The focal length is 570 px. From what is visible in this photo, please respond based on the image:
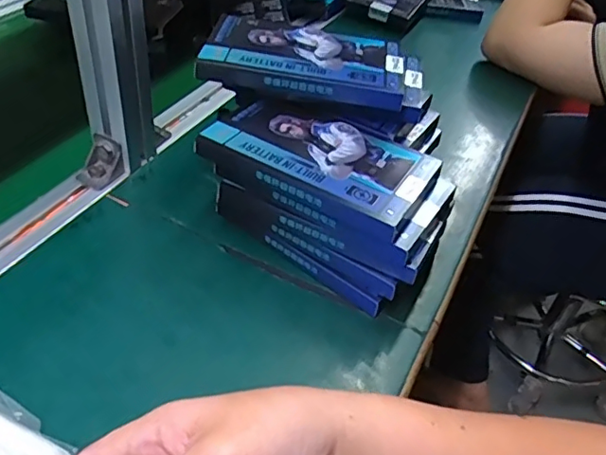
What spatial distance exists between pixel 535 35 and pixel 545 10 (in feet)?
0.10

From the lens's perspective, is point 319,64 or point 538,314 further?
point 538,314

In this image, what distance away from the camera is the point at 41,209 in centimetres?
47.6

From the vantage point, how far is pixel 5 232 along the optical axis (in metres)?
0.45

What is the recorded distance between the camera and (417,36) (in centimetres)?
84.6

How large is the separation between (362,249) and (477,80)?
1.507 ft

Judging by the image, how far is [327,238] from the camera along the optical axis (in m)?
0.42

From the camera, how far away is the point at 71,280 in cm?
42.2

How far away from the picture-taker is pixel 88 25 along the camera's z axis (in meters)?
0.43

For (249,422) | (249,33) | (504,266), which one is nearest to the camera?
(249,422)

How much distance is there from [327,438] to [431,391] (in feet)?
2.97

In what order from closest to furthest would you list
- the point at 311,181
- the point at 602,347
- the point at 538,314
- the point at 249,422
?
the point at 249,422
the point at 311,181
the point at 538,314
the point at 602,347

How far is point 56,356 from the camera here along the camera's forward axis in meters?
0.38

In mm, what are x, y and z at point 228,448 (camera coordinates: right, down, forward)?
(-30, 90, 233)

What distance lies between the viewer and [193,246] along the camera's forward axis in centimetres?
46.0

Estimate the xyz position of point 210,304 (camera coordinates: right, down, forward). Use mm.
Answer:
(-69, 58, 425)

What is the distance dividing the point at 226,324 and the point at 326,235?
9.7cm

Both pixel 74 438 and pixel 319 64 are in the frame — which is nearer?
pixel 74 438

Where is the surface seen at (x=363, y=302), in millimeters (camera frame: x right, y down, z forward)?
(45, 56, 427)

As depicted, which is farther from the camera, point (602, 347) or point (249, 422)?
point (602, 347)

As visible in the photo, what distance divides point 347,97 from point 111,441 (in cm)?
30.2

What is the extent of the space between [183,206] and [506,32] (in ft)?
1.59

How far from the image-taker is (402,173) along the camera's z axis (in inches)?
16.58
